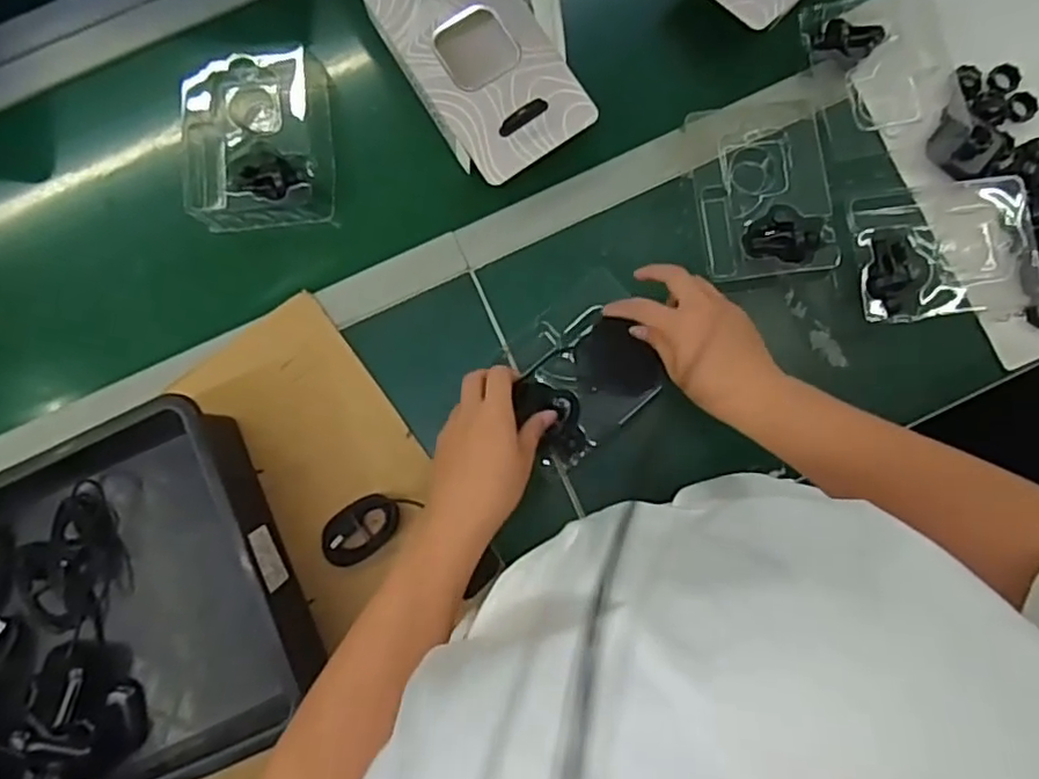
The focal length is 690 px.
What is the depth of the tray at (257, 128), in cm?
65.2
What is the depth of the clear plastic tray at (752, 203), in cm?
62.5
